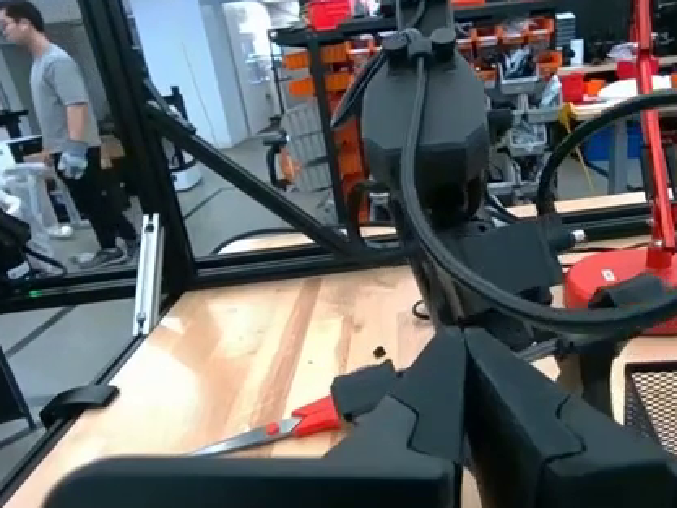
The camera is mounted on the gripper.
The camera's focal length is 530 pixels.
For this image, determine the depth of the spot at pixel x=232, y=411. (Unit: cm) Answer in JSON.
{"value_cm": 44.1}
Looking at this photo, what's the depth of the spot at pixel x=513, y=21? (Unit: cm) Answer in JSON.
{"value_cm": 196.2}
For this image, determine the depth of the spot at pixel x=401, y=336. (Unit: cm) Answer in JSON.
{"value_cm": 50.3}
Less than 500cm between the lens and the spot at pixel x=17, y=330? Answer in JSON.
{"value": true}
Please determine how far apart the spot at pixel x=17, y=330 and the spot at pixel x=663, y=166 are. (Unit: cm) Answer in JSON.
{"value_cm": 301.1}
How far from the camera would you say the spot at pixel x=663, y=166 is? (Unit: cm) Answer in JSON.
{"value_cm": 46.0}
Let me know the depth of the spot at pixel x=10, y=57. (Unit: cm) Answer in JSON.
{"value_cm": 443.3}
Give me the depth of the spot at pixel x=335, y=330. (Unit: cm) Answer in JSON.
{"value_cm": 53.6}
